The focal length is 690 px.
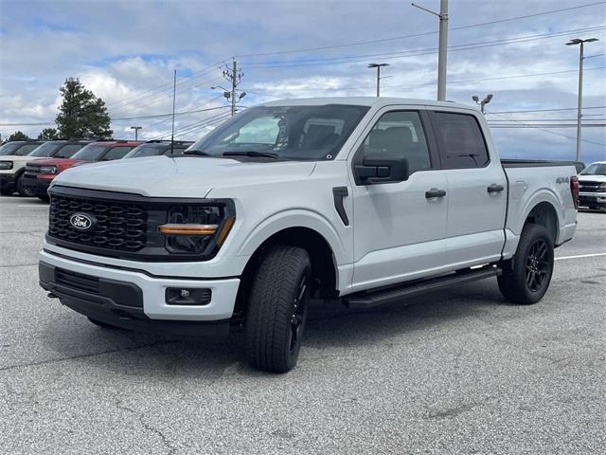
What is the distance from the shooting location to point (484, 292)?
7.90 meters

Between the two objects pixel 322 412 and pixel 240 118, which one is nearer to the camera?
pixel 322 412

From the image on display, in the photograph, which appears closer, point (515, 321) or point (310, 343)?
point (310, 343)

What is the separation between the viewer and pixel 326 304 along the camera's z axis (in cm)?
686

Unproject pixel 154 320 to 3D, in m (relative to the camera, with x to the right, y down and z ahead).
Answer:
(-0.92, 0.58, 4.27)

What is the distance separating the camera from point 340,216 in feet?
16.2

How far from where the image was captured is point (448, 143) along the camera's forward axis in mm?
6230

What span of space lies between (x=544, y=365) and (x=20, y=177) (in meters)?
18.7

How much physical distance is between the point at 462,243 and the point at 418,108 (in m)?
1.26

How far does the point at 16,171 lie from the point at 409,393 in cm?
1871

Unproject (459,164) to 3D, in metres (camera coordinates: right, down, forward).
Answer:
(1.43, -0.57, 6.23)

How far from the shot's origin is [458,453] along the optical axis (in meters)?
3.56

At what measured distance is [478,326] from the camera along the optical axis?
628 cm

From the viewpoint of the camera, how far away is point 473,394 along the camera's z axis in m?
4.43

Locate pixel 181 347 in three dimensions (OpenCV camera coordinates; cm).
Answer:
(-92, 91, 521)

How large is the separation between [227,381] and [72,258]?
133cm

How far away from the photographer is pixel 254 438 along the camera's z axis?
3.66 meters

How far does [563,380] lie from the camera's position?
4.79 metres

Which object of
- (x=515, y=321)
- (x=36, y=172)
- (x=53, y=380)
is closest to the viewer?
(x=53, y=380)

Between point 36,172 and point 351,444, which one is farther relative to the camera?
point 36,172

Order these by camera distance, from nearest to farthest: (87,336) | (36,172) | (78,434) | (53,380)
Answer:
1. (78,434)
2. (53,380)
3. (87,336)
4. (36,172)

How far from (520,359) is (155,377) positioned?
8.96 ft

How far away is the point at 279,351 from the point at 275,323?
0.20 m
